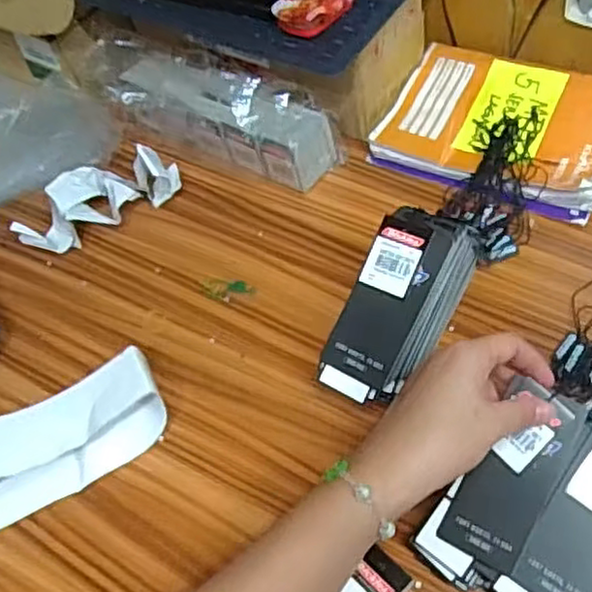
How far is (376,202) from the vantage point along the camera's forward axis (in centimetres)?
59.7

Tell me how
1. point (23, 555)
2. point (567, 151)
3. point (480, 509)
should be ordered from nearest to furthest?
point (480, 509) < point (23, 555) < point (567, 151)

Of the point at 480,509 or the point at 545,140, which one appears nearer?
the point at 480,509

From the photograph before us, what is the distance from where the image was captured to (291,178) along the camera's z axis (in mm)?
603

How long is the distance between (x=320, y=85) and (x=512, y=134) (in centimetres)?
17.1

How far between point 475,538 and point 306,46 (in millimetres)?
385

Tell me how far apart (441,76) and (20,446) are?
458mm

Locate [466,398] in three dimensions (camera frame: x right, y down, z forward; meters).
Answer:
(0.093, 0.055, 0.361)

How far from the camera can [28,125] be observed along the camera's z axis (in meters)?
0.638

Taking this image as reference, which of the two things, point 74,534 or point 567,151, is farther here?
point 567,151

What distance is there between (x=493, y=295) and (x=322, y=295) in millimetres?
135

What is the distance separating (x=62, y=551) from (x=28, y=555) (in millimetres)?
21

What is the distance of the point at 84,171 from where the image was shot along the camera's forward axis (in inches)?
24.75

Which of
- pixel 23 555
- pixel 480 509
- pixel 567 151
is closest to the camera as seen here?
pixel 480 509

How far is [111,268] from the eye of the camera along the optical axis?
1.988ft

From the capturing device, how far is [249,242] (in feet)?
1.962

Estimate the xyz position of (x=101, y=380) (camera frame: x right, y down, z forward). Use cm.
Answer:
(-12.6, 5.7, 50.2)

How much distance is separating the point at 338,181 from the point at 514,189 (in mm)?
154

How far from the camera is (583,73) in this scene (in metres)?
0.598

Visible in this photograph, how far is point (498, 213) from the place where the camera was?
1.787ft

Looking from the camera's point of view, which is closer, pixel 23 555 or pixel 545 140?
pixel 23 555

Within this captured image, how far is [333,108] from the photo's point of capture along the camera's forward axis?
601 millimetres

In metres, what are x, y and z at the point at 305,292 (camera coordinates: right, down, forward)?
(0.012, -0.003, 0.558)
